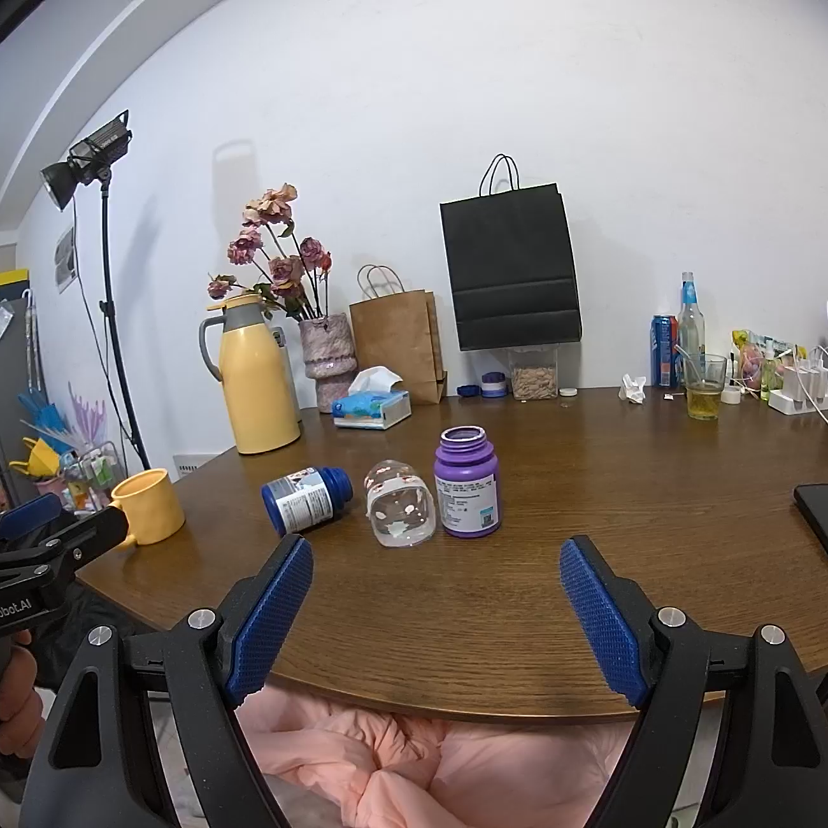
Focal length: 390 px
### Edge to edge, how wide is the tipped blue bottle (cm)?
I'd say 6.5 centimeters.

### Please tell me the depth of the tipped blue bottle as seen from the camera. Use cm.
40.1 centimeters from the camera.

